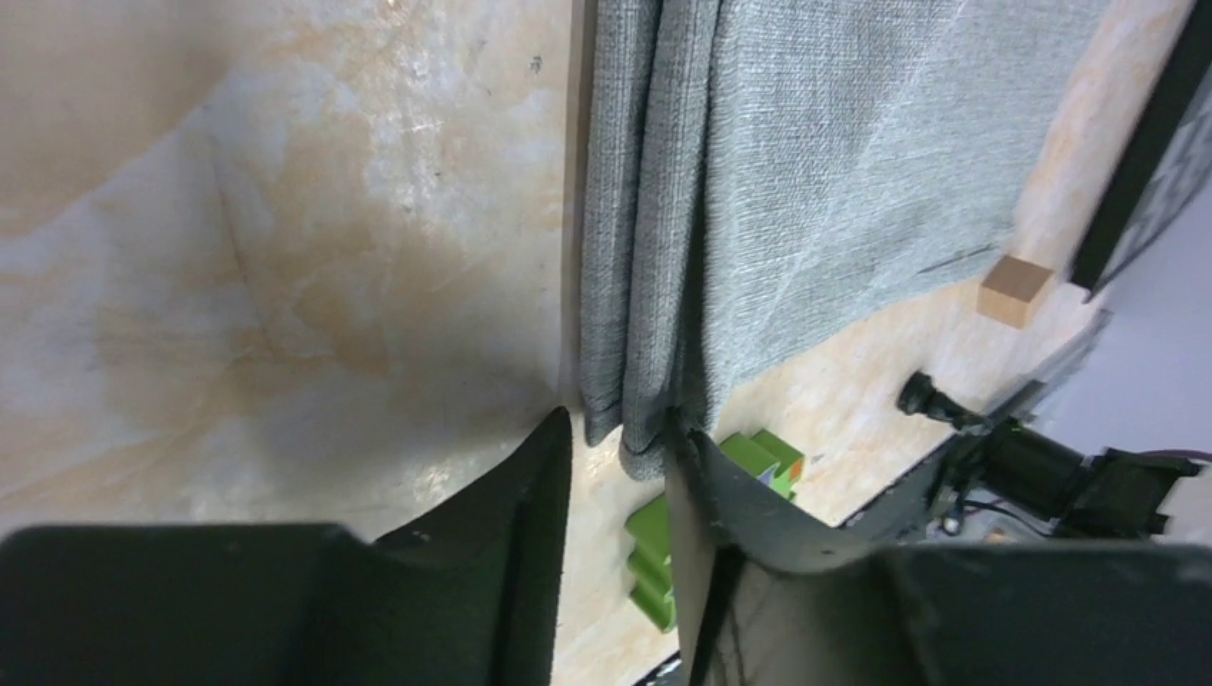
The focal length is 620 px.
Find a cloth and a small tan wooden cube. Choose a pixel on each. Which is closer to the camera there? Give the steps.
Cloth: pixel (818, 129), depth ≈ 14.7 cm
Small tan wooden cube: pixel (1012, 293), depth ≈ 32.2 cm
Compare the depths: 14.7 < 32.2
Closer to the camera: cloth
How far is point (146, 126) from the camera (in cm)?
7.5
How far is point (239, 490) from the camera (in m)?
0.104
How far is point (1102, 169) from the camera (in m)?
0.386
